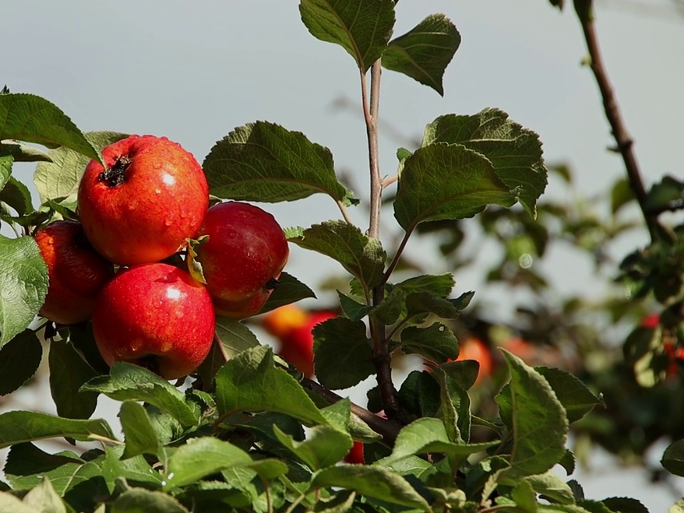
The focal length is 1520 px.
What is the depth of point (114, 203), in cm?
79.1
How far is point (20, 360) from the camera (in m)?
0.88
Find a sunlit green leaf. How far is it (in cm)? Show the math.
Pixel: (270, 166)
Edges: (204, 159), (350, 192)
Span in pixels = sqrt((350 - 204)^2 + (192 - 159)^2) = 150 px
Real span: about 8.2 cm
Distance from the camera = focal length * real span / span in pixels = 1520 * 8.2 / 150 = 83.1 cm
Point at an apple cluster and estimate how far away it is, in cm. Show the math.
Pixel: (152, 261)
Edges: (44, 226), (271, 290)
Span in pixels = sqrt((271 - 44)^2 + (290 - 226)^2) = 236 px
Real span: about 12.5 cm
Distance from the camera = focal length * real span / span in pixels = 1520 * 12.5 / 236 = 80.5 cm
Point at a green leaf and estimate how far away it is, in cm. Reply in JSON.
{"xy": [20, 432], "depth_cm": 70.8}
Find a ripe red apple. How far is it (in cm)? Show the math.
Pixel: (142, 200)
Edges: (93, 244), (192, 154)
Span in pixels = sqrt((192 - 93)^2 + (244 - 154)^2) = 134 px
Real span: about 7.0 cm
Distance from the camera = focal length * real span / span in pixels = 1520 * 7.0 / 134 = 79.4 cm
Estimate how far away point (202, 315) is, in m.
0.80
